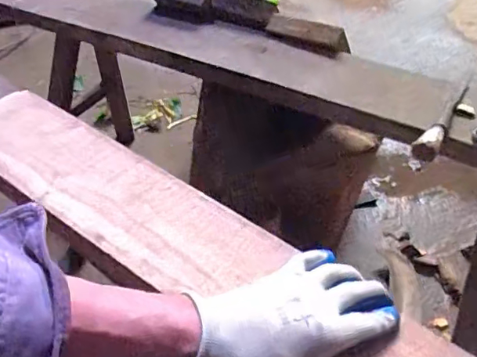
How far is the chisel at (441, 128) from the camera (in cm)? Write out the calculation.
Opposite edges: (470, 82), (411, 154)
Physical size ≈ 13.0 cm
Size in the image = √((470 − 411)² + (154 − 82)²) = 93 px
Focal length ≈ 520 px
Distance from the camera = focal length × physical size / size in the image = 520 × 13.0 / 93 = 72.7 cm
